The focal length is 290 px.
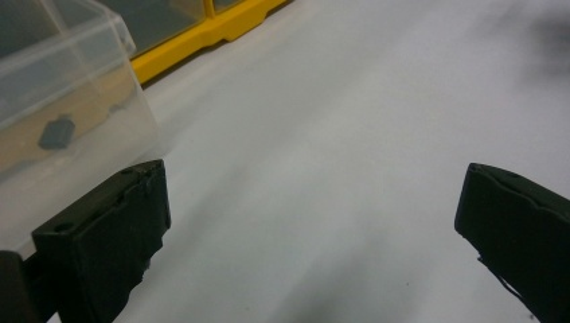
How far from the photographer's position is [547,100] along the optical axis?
249mm

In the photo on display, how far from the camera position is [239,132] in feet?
0.723

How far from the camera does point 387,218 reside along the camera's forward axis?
180 mm

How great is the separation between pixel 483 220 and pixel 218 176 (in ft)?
0.504

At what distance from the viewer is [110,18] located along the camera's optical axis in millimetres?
118

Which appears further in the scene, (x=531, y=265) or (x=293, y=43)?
(x=293, y=43)

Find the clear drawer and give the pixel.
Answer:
(61,101)

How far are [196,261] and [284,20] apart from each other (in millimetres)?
267

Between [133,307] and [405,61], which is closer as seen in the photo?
[133,307]

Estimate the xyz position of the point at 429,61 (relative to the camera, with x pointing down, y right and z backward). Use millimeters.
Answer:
(-97, 139, -279)

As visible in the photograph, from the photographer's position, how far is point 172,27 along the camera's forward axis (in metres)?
0.246

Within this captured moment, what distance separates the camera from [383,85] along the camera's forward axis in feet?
0.841

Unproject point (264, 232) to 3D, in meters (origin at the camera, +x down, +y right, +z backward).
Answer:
(0.042, -0.012, -0.174)

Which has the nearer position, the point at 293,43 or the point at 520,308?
the point at 520,308

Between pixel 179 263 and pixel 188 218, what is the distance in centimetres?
2.7

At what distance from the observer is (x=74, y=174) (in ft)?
0.533

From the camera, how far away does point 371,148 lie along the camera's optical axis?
0.213m

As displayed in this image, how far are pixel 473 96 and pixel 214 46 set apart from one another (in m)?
0.243
